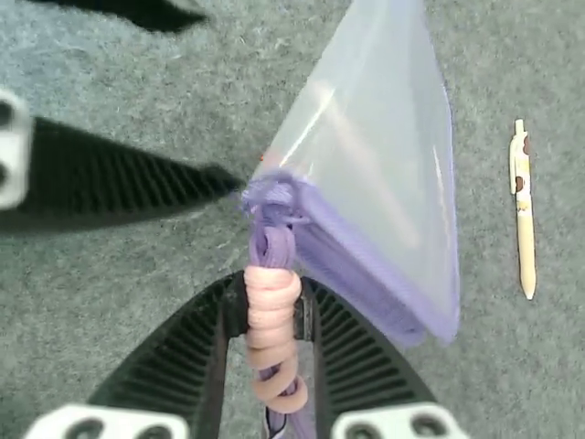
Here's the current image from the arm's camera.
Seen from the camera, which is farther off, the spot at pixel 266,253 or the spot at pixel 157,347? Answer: spot at pixel 266,253
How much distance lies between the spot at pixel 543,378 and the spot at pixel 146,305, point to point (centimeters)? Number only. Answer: 32.0
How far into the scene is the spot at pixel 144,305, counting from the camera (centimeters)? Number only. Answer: 26.1
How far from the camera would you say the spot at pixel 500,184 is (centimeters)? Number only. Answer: 33.4
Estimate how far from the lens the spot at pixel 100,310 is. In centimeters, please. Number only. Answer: 25.4
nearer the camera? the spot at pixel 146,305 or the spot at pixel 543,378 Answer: spot at pixel 146,305
